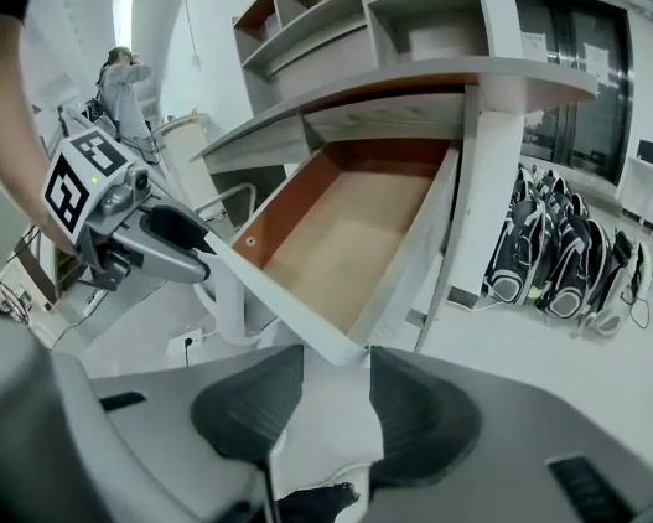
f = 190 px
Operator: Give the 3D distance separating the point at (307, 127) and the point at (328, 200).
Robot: 111 millimetres
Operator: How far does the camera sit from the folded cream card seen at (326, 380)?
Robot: Not visible
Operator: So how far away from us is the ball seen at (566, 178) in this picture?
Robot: No ball visible
